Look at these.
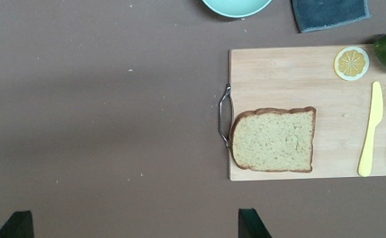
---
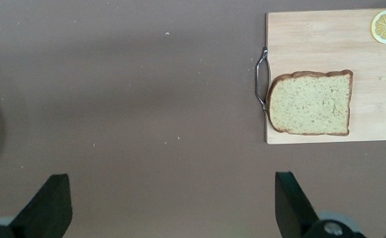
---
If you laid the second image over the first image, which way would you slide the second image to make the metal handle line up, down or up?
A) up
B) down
B
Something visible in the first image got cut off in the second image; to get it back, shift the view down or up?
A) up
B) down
A
